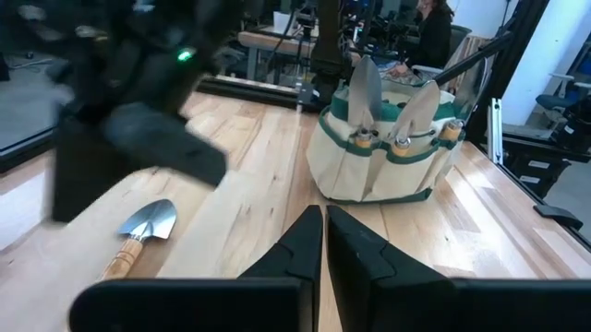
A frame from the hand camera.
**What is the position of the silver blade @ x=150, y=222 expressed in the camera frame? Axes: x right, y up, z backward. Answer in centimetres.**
(-15.8, -5.8, -32.2)

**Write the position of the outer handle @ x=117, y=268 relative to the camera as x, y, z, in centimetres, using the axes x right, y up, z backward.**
(-15.9, -8.8, -26.2)

